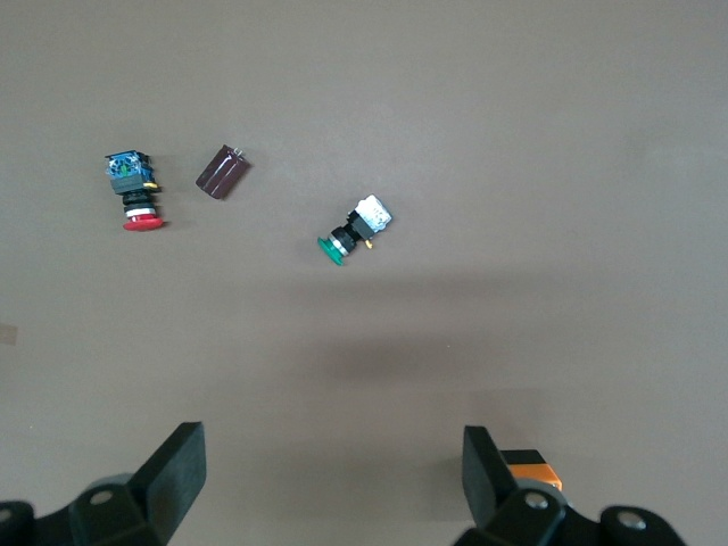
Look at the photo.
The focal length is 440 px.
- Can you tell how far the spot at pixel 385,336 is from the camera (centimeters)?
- About 49.8 cm.
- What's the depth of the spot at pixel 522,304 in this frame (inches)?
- It's 19.4 in away.
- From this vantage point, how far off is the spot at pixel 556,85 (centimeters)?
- Roughly 46.0 cm from the viewpoint.
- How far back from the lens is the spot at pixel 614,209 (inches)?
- Close to 18.8 in.
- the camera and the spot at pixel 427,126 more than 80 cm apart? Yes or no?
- No
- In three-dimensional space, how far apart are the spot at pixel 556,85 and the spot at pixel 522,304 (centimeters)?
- The distance is about 23.6 cm.
